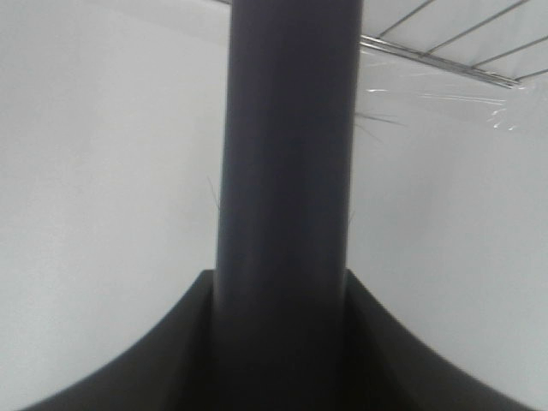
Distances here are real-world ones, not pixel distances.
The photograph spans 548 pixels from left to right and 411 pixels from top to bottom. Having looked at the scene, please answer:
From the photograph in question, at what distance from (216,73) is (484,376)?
30.2 centimetres

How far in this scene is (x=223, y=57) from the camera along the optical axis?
0.284 m

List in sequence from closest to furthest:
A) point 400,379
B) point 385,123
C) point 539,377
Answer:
point 400,379 → point 385,123 → point 539,377

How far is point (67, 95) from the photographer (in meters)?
0.268

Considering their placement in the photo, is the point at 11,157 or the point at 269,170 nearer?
the point at 269,170

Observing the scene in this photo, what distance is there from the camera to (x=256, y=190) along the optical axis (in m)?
0.085

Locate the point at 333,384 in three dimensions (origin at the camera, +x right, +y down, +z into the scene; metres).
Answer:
(0.013, 0.041, 0.092)

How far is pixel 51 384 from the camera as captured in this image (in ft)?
0.915

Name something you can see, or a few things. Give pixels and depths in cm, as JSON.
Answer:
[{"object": "brush handle", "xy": [286, 170], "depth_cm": 8.4}]

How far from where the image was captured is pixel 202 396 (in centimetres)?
8.9

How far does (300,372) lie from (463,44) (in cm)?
27.0

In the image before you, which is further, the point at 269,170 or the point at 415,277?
the point at 415,277

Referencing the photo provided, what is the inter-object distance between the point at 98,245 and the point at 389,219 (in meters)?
0.200

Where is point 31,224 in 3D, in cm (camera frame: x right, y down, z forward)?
(-15.1, 2.1, 27.0)

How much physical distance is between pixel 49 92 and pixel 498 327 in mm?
359

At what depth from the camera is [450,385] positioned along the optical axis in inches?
2.64

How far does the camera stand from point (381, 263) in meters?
0.312

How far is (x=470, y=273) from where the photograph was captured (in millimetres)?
325
